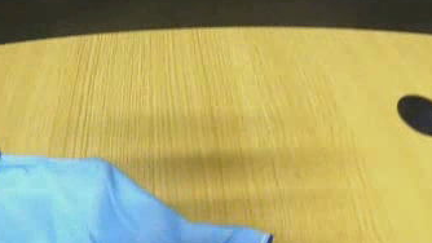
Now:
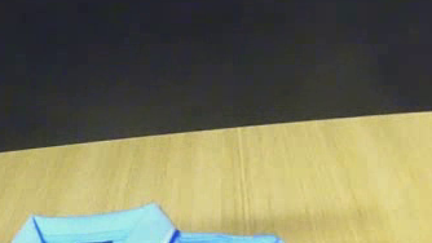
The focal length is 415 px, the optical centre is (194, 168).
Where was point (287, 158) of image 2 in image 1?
[140, 70]
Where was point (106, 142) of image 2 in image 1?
out of view
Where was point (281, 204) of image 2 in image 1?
[122, 123]
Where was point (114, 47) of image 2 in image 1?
out of view
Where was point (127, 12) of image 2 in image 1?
out of view
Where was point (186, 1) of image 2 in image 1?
out of view
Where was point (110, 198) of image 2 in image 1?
out of view
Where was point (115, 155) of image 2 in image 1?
out of view
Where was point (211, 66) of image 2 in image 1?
out of view
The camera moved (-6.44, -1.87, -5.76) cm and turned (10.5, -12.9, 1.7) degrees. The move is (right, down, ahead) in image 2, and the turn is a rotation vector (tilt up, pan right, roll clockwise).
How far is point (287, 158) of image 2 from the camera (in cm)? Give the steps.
Match in image 1: (140, 70)
Lens distortion: too large to triangulate
Depth ≈ 42.2 cm
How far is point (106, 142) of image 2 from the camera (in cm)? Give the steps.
Match in image 1: out of view, so can't triangulate
Depth ≈ 49.7 cm
